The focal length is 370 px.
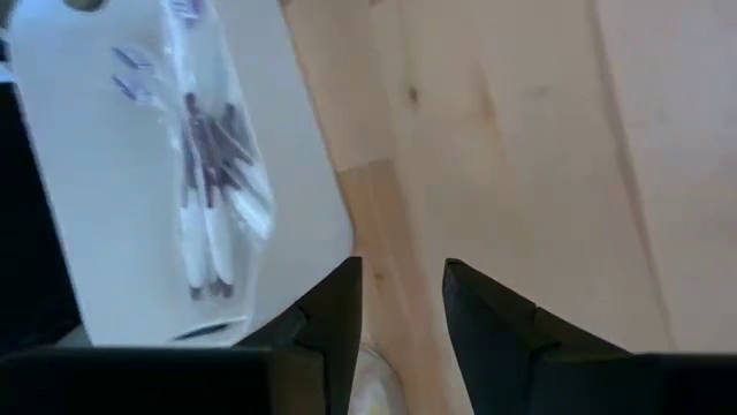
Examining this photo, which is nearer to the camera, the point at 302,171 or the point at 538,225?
the point at 538,225

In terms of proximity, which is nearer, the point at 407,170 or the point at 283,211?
the point at 283,211

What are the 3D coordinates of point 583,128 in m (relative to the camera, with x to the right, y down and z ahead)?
(0.083, -0.031, 0.145)

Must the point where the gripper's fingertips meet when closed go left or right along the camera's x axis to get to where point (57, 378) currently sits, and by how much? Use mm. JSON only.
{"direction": "left", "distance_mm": 40}

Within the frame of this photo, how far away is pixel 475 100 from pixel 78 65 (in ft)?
0.737

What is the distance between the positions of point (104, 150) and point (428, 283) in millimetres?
210

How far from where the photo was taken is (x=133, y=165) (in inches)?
9.44

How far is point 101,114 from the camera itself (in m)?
0.229

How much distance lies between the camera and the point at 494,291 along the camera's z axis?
0.083 m

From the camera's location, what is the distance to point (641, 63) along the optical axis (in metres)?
0.133

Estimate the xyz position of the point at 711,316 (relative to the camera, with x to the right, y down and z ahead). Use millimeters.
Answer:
(122, 38, 132)

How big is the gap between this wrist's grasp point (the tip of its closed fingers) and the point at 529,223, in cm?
7.8

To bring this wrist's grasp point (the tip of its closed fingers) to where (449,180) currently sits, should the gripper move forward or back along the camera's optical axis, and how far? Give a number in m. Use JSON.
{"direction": "forward", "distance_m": 0.066}

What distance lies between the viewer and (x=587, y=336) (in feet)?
0.207

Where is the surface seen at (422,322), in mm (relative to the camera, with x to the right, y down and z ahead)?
(27, 58, 192)

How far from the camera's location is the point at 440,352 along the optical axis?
0.189 meters

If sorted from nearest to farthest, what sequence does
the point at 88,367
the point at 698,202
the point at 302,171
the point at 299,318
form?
the point at 88,367, the point at 299,318, the point at 698,202, the point at 302,171

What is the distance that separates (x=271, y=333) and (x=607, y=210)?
13.7 centimetres

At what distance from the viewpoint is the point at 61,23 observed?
202 mm

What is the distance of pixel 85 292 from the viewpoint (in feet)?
0.696

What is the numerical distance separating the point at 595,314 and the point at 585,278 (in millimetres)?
15

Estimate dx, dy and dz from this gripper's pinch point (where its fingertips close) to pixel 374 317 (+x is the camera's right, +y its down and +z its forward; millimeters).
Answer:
(-7, 41, 97)

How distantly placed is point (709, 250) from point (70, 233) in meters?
0.300

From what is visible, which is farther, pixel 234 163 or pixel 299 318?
pixel 234 163

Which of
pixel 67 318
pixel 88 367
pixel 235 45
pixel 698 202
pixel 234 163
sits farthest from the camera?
pixel 67 318

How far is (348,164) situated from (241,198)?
0.063 m

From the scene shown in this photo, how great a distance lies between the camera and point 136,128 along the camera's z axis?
243mm
